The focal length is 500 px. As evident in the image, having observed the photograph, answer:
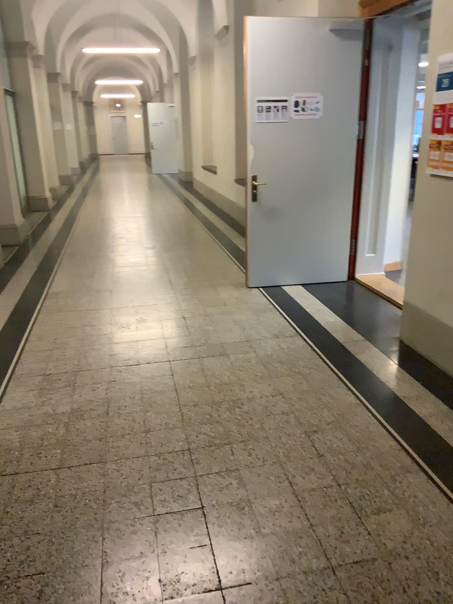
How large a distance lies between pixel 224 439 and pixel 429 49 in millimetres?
2638

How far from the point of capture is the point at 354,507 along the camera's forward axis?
6.72ft

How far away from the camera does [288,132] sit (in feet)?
14.7

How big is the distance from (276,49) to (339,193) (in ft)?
4.54

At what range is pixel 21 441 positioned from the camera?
253 cm

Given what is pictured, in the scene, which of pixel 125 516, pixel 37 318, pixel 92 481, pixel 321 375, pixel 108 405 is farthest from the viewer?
pixel 37 318

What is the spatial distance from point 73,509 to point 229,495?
65 cm

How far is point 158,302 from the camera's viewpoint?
450 centimetres

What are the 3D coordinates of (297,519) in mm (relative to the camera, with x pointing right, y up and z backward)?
(285, -889, -1989)

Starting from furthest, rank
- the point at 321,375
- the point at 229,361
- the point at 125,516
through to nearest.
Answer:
the point at 229,361
the point at 321,375
the point at 125,516

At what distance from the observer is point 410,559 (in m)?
1.80

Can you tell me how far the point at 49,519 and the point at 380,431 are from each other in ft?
5.25

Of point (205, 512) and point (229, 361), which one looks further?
point (229, 361)

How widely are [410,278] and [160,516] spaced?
2.36 meters

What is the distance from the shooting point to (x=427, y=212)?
127 inches

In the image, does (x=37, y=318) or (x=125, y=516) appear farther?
(x=37, y=318)

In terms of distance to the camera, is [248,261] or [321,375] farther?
[248,261]

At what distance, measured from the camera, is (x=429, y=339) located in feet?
10.7

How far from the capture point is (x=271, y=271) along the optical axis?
4879mm

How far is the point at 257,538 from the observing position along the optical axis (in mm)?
1897

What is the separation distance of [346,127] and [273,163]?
74cm

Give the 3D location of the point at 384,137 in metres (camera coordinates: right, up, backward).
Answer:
(1.49, 1.48, -4.68)

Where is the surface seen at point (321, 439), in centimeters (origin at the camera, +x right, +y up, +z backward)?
(48, -72, -250)
